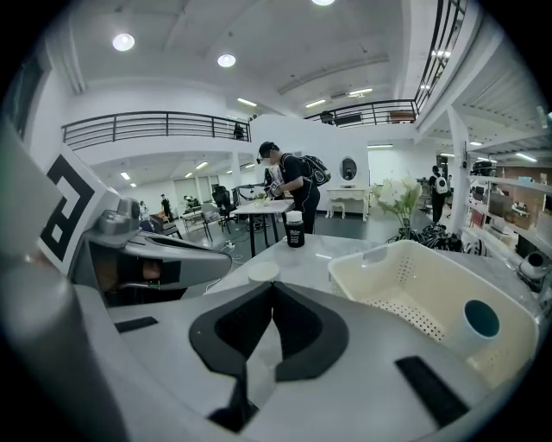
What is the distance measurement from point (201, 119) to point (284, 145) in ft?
9.541

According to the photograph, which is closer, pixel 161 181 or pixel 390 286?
pixel 390 286

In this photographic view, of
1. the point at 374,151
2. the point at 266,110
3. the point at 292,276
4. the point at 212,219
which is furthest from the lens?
the point at 266,110

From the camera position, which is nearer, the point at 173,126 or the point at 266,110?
the point at 173,126

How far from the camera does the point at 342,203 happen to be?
3.069 metres

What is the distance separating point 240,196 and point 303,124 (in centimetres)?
287.4

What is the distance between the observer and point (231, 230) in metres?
3.173

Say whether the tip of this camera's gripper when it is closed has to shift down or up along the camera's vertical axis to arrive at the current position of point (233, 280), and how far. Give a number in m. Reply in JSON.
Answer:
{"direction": "down", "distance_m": 0.155}

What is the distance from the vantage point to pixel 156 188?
390.4 centimetres

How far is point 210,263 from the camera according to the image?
0.113 m

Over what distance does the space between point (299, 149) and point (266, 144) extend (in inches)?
101.82

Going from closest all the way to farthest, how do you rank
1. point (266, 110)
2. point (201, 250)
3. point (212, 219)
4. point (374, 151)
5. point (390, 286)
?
point (201, 250) < point (390, 286) < point (212, 219) < point (374, 151) < point (266, 110)

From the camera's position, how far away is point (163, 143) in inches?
107.04

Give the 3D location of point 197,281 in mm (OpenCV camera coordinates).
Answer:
(-71, 57, 102)

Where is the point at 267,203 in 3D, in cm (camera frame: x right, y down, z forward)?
(-11.5, -23.2, 185.0)

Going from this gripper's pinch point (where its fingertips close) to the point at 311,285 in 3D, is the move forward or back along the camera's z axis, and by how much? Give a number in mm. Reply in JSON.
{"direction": "forward", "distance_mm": 246}

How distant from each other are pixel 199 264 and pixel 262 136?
5028 millimetres

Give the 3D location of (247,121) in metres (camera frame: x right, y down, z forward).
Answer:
(-1.133, -4.001, 4.513)

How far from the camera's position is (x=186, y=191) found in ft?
15.153

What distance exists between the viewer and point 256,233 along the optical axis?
279.5 centimetres

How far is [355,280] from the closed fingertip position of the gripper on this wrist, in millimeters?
238

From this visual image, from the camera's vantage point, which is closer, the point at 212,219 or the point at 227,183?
the point at 212,219

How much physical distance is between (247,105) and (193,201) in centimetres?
449.1

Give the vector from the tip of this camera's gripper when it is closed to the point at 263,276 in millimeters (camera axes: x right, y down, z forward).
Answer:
(-22, 80, 180)

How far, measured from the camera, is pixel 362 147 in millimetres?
2641

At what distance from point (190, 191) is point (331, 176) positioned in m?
5.189

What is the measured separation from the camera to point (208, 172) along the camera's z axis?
486.7 cm
